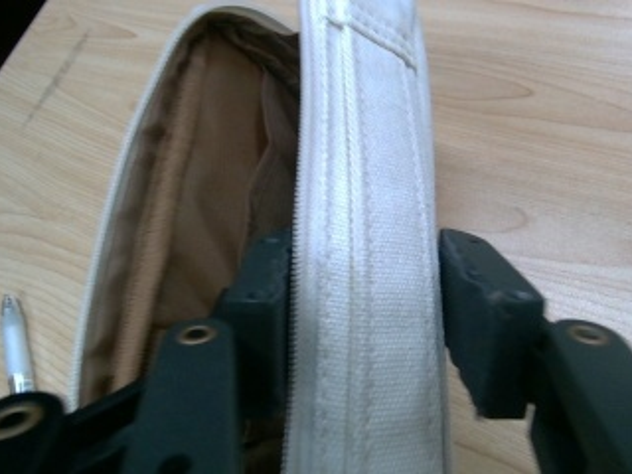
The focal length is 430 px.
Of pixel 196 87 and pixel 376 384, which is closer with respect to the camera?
pixel 376 384

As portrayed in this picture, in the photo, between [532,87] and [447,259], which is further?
[532,87]

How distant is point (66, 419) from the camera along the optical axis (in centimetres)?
5.8

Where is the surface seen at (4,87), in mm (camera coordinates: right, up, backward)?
(-252, 121, -354)

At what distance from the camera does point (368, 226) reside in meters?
0.081

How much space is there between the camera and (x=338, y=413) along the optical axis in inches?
2.80

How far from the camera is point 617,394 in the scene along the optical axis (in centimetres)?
5.4

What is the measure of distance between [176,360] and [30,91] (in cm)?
36.7

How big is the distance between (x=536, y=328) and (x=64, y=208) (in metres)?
0.294

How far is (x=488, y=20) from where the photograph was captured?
0.725ft

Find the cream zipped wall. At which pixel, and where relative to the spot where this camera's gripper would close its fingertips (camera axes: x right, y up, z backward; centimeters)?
[368, 245], offset (-0.3, 0.5, 3.6)

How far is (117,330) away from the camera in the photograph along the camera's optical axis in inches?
4.26

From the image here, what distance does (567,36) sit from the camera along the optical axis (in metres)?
0.203

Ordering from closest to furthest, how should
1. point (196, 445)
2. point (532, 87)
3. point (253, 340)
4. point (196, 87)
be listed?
point (196, 445), point (253, 340), point (196, 87), point (532, 87)

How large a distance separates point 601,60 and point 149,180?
204 mm

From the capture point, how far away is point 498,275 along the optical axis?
76mm

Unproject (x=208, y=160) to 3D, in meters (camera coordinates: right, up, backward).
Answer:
(-0.035, 0.025, -0.142)

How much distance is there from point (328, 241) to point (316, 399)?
0.087 feet
